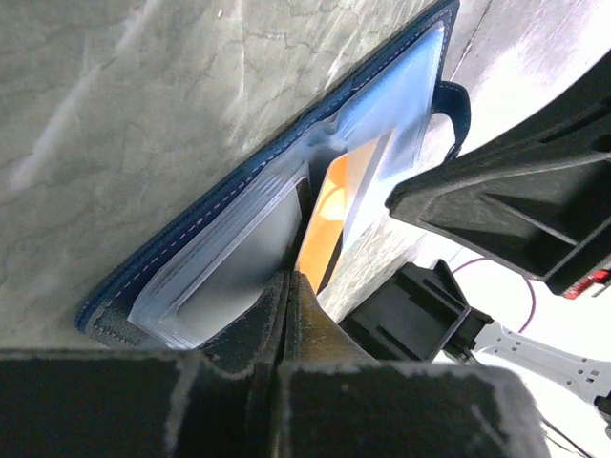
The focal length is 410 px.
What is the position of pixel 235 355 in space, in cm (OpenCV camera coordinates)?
(-1.3, 2.3, 7.5)

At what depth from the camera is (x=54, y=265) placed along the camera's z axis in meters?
0.086

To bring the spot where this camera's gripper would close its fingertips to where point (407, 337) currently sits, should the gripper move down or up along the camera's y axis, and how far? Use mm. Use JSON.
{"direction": "down", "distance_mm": 75}

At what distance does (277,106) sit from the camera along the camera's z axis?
4.35 inches

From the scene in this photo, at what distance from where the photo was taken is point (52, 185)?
7.4 cm

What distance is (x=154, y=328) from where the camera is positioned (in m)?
0.115

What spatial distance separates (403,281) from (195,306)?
0.321 metres

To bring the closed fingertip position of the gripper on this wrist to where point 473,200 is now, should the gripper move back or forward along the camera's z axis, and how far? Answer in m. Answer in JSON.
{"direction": "forward", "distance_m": 0.021}

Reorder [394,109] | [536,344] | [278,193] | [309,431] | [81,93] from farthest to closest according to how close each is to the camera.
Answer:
1. [536,344]
2. [394,109]
3. [278,193]
4. [81,93]
5. [309,431]

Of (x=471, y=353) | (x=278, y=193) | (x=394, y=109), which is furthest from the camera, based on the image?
(x=471, y=353)

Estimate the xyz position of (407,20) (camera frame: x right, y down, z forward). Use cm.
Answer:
(3.3, -6.9, 13.5)

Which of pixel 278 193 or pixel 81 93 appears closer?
pixel 81 93

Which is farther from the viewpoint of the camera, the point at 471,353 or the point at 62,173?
the point at 471,353

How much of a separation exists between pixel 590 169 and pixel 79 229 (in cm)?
18.0

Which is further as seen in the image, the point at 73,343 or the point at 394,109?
the point at 394,109

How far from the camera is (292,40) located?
9.9 cm

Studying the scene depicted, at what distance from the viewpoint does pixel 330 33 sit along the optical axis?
109mm

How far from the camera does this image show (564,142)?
15.7cm

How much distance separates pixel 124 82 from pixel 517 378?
0.243 feet

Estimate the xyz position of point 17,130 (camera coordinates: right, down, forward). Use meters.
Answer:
(-0.045, -0.015, 0.064)

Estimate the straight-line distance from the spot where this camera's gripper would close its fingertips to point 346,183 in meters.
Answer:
0.043

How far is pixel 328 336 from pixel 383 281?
32.7 cm

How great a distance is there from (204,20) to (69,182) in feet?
0.130

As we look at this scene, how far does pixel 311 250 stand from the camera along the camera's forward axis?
0.543 ft

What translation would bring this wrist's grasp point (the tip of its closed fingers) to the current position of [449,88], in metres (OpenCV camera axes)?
(0.069, -0.081, 0.033)

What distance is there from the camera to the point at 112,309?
0.101 meters

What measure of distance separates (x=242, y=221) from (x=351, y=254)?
0.145 meters
